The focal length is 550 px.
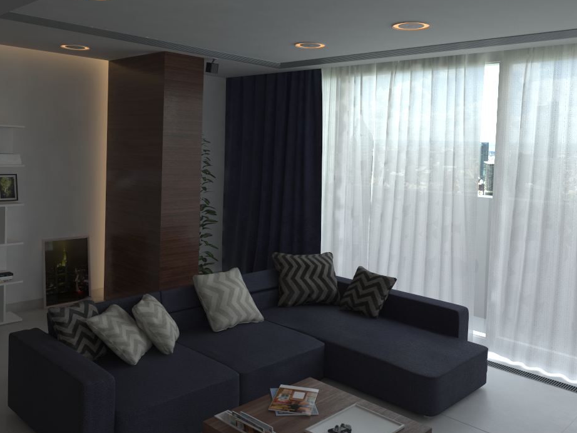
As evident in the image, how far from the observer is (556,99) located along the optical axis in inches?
166

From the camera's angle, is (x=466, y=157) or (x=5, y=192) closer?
(x=466, y=157)

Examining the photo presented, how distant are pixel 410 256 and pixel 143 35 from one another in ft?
10.3

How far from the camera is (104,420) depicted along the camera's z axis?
9.48 ft

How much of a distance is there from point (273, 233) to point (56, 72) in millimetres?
2889

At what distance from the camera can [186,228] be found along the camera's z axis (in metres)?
5.39

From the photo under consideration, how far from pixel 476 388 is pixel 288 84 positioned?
12.1 ft

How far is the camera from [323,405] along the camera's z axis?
9.93ft

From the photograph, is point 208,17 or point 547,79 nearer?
point 208,17

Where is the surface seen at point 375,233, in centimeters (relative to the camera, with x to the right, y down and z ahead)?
(87, 16, 559)

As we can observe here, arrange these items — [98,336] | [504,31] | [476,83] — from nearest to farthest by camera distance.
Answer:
[98,336], [504,31], [476,83]

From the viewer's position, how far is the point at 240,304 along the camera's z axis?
14.2ft

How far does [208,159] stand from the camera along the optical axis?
617 cm

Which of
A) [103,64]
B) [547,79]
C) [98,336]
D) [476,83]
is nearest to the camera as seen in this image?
[98,336]

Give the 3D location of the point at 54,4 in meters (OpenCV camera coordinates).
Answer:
(-1.48, -1.34, 3.37)

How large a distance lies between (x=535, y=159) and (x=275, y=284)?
2394 mm

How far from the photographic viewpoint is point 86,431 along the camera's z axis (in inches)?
111

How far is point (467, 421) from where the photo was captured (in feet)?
12.0

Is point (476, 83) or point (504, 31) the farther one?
point (476, 83)

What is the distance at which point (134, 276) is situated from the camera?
5534mm

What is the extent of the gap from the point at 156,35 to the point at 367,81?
7.29 feet

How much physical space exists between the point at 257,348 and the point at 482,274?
224cm

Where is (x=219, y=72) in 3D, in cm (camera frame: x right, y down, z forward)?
(-81, -169, 637)
